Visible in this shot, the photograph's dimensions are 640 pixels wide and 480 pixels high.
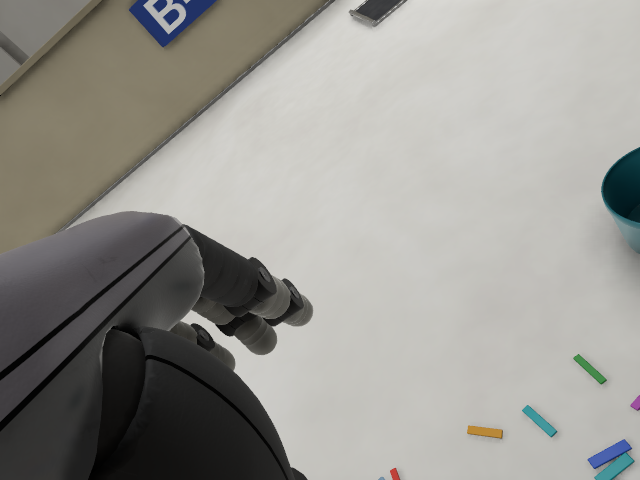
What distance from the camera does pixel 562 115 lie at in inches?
23.14

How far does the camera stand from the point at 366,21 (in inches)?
45.15

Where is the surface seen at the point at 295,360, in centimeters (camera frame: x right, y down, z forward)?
(-3.1, 15.3, 59.4)

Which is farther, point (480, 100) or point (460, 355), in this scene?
point (480, 100)

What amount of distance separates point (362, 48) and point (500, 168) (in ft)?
2.024

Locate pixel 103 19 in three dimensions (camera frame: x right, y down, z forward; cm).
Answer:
(-60.4, -61.6, 130.8)

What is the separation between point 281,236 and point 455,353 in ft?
1.299

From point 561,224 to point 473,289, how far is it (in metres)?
0.113

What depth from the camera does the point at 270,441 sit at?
0.275ft

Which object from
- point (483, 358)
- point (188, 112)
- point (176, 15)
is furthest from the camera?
point (188, 112)

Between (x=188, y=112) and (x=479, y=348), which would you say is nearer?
(x=479, y=348)

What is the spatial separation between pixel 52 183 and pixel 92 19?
0.533 m

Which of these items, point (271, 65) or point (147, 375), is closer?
point (147, 375)

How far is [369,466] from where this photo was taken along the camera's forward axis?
0.451 metres

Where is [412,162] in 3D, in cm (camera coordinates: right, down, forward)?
(14.0, -11.7, 70.7)

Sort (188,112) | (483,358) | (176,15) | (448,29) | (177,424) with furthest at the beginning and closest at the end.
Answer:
(188,112) > (176,15) > (448,29) > (483,358) > (177,424)

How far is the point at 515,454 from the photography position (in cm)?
38.4

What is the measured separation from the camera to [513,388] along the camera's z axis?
1.371 ft

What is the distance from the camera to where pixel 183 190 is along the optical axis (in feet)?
3.890

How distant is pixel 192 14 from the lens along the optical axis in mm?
1349

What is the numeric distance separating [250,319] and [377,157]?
0.610m

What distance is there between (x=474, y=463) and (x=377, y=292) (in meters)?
0.232

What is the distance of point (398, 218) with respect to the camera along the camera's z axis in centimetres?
64.7
